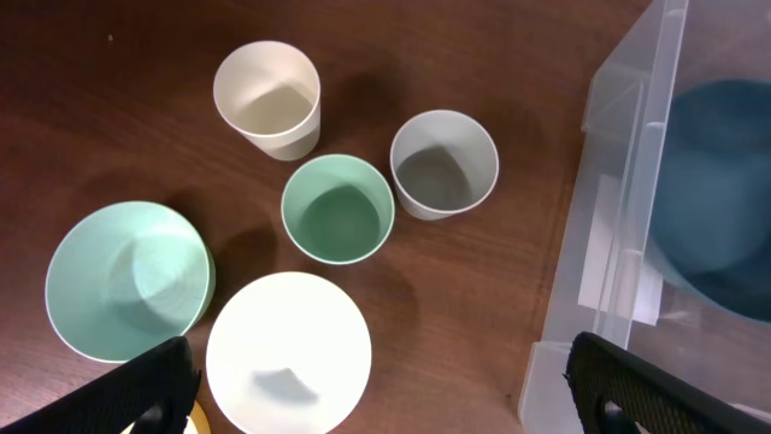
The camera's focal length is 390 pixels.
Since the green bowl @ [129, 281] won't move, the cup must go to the left in the image to meet it.
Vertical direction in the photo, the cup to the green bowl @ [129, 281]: down.
